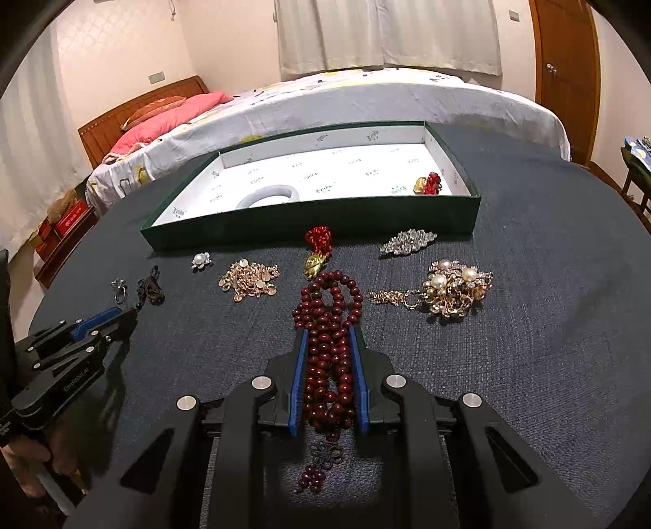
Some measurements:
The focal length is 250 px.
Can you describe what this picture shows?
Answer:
A dark gripper reaches over a dark cloth-covered surface with a red beaded strand, several pieces of jewelry and an open box, with a bed in the room behind.
How far off is the red-gold charm at column 428, row 184 from whoever took this picture?
Answer:
Its depth is about 203 millimetres.
From this vantage point, how far off is the surface at column 166, row 169?
Answer:
693 millimetres.
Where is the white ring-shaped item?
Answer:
It is inside the open box with the white lining.
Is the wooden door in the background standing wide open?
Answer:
No, the door is shut.
Between the surface at column 259, row 193 and the crystal brooch at column 407, row 242, which is nearer the lens?
Answer:
Pretty sure it's the crystal brooch at column 407, row 242.
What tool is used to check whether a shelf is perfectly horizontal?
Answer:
A spirit level
